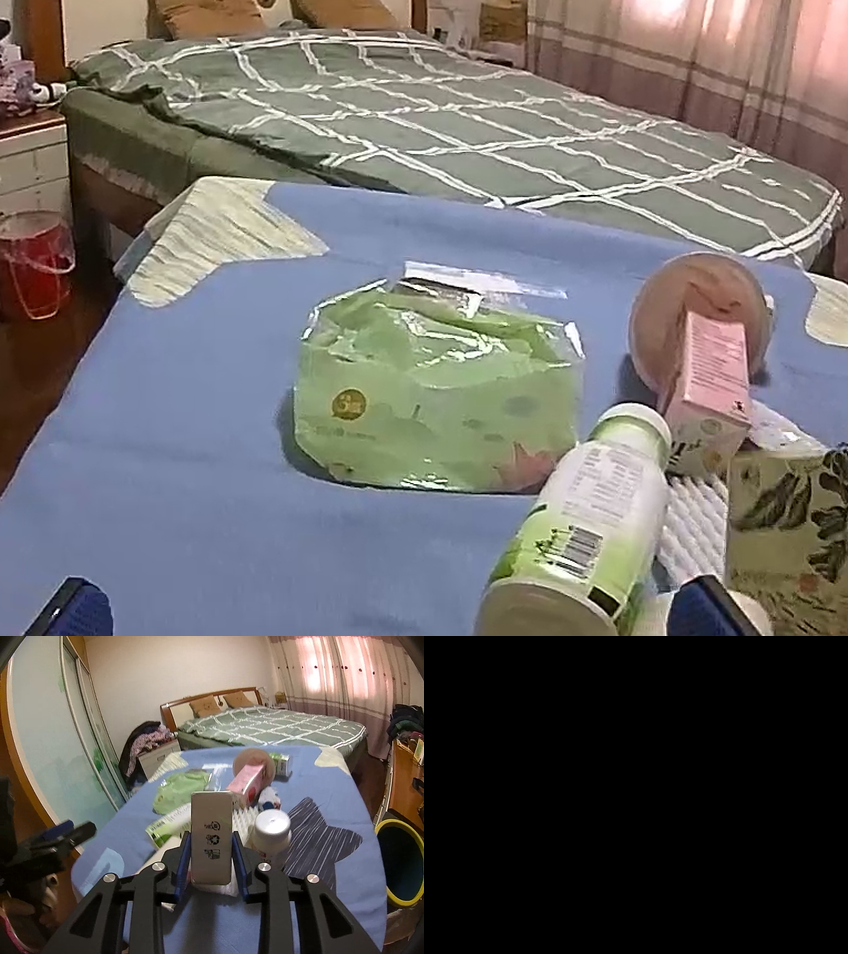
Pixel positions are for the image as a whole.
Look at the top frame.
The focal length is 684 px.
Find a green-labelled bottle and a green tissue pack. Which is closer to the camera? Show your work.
Green-labelled bottle: pixel (574, 558), depth ≈ 21.2 cm
Green tissue pack: pixel (436, 393), depth ≈ 33.1 cm
Compare the depths: 21.2 < 33.1
Answer: green-labelled bottle
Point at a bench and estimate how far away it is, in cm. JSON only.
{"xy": [209, 511], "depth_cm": 28.5}
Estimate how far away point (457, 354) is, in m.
0.35
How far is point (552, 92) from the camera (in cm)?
233.6
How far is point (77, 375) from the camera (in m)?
0.35
